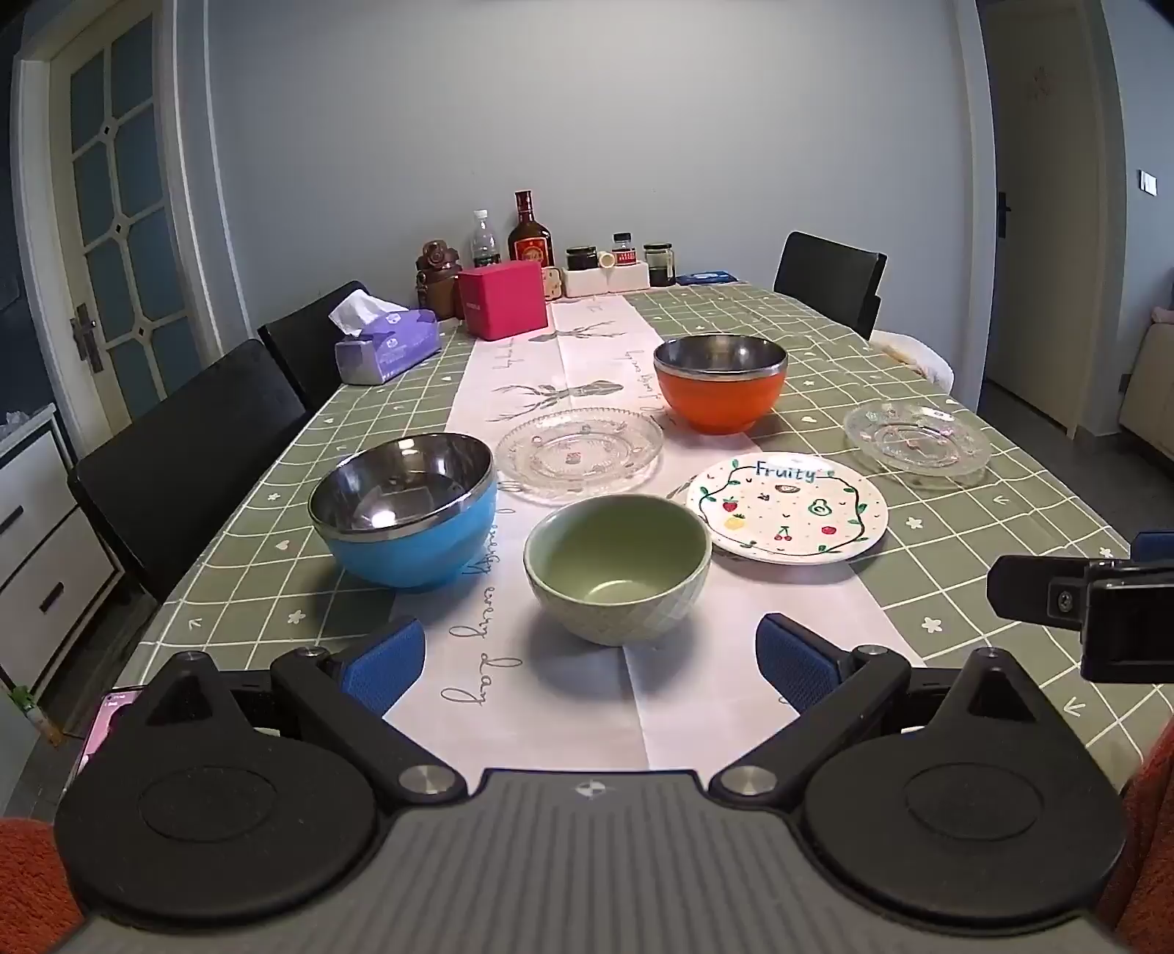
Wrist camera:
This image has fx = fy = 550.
Q1. Of the pink box @ column 503, row 299 and the blue bowl @ column 413, row 481, which lies nearer to the camera? Tell me briefly.
A1. Should be the blue bowl.

Q2. Grasp planning: width of the green bowl @ column 617, row 568? Tell me briefly.
A2. Approximately 3.8 in.

Q3. Depth-wise, the purple tissue pack or the green bowl @ column 617, row 568: which comes first? Tell me briefly.
A3. The green bowl.

Q4. What's the straight distance from the pink box @ column 503, row 299 over to the blue bowl @ column 413, row 481? Tell me briefly.
A4. Around 23.5 in, point to point.

